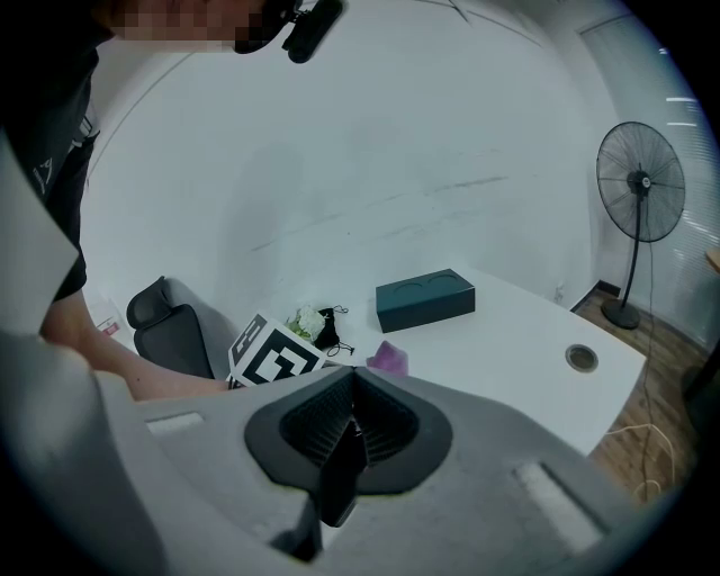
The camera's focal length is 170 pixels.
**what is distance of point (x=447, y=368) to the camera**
I'd estimate 264 millimetres.

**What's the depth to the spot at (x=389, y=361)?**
That's 237 millimetres.

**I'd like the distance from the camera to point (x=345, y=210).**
Estimated at 498 millimetres.

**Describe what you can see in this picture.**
Past your gripper there is a white table holding a dark green box, a purple object, a black pouch, white flowers and a black-and-white marker, with a person on the left, an empty chair, and a black fan standing by the wall on the right.

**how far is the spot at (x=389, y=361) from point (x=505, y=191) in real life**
Around 766 millimetres.

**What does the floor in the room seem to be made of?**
The floor seems to be made of wood or a wood-look material.

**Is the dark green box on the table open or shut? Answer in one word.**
Shut

